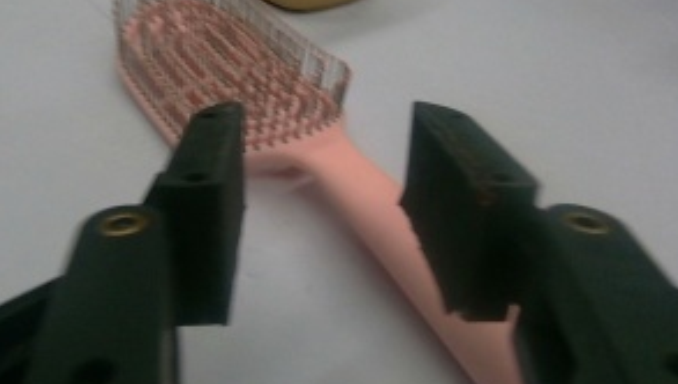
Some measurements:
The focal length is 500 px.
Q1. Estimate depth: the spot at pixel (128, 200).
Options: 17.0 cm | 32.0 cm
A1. 17.0 cm

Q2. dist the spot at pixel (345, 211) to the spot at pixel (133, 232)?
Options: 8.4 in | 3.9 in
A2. 3.9 in

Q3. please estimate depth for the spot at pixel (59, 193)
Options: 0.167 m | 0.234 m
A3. 0.167 m

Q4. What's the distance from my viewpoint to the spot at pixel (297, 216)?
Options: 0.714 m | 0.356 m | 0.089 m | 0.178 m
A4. 0.178 m

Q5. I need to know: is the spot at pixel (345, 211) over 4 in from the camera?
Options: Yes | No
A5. Yes

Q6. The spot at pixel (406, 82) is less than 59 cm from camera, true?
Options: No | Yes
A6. Yes

